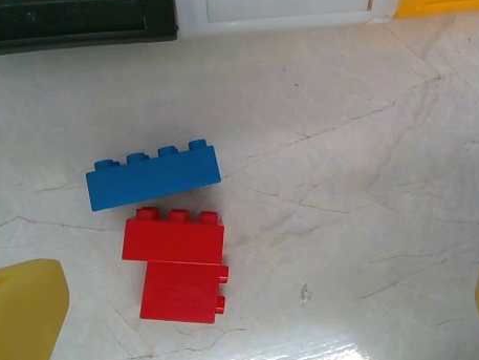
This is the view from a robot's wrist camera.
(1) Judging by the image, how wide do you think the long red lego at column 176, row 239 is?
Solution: 2.5 cm.
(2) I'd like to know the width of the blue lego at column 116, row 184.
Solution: 2.0 cm.
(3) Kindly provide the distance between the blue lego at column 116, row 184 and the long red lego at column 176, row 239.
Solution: 4.0 cm.
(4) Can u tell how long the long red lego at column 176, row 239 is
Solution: 4.7 cm.
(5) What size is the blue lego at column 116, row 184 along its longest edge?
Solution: 6.3 cm.
